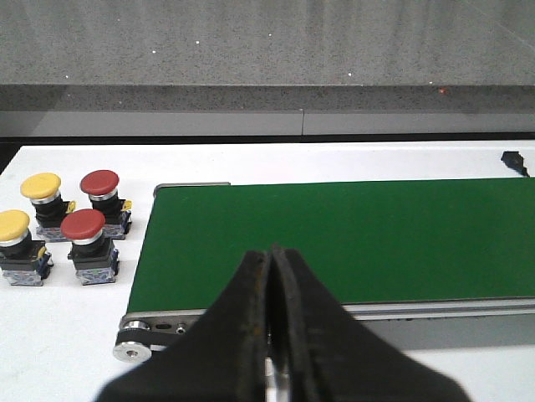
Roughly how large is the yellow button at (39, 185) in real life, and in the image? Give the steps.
True size ≈ 3.6 cm
Edge pixels: (21, 185), (58, 185)
Size in pixels = 58 − 21 = 37 px
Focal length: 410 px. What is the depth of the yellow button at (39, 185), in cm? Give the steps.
Distance = focal length × true size ÷ size in pixels = 410 × 3.6 ÷ 37 = 39.9 cm
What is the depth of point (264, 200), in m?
0.420
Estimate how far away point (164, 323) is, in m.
0.317
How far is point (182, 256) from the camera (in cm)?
36.2
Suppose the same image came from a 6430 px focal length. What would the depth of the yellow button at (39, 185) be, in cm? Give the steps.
Distance = focal length × true size ÷ size in pixels = 6430 × 3.6 ÷ 37 = 625.6 cm
